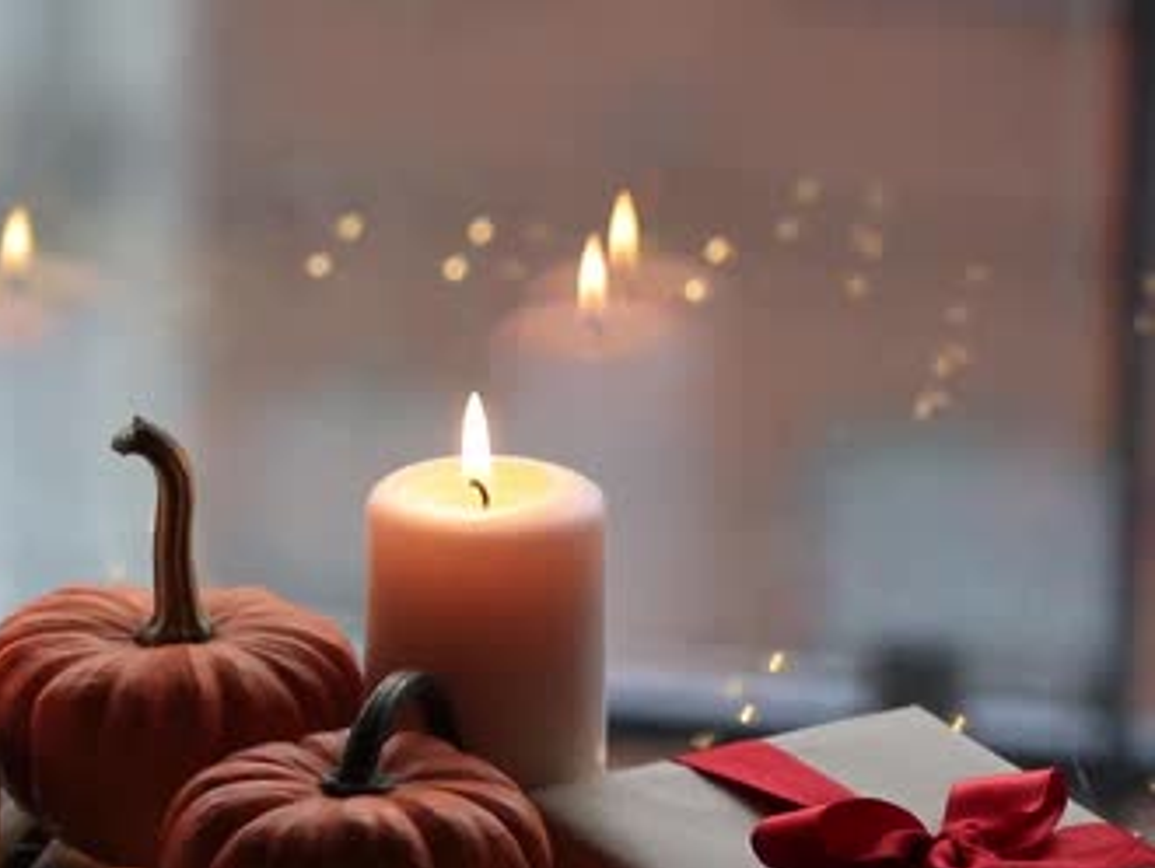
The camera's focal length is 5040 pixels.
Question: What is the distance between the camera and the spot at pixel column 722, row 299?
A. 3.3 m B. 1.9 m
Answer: B

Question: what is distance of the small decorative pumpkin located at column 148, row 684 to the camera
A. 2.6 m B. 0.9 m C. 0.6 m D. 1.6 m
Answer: D

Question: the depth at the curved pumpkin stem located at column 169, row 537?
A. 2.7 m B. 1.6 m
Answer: B

